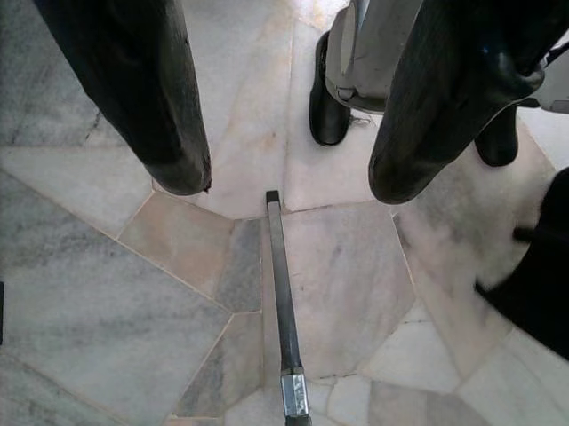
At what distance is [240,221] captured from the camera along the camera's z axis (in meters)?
0.648

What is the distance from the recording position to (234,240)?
2.134 feet

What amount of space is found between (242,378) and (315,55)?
59.4 centimetres

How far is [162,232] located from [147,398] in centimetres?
31.4

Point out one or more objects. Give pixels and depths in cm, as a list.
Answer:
- marble floor [116, 293]: 65.3 cm
- dark metal bar [282, 310]: 55.6 cm

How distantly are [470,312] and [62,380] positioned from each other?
767mm

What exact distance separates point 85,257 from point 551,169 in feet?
2.795

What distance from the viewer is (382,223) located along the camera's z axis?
65.9 centimetres

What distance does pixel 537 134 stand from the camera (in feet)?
2.125

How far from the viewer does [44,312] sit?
65.3cm

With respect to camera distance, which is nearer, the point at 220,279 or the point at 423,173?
the point at 423,173

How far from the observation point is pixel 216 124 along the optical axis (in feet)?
2.061

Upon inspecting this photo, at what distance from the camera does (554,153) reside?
0.650 metres

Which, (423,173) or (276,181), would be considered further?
(276,181)

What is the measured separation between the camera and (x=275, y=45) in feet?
2.022

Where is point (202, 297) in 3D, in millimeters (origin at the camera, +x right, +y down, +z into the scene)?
(-151, 160, 658)

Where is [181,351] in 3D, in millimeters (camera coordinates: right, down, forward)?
(-191, 262, 665)
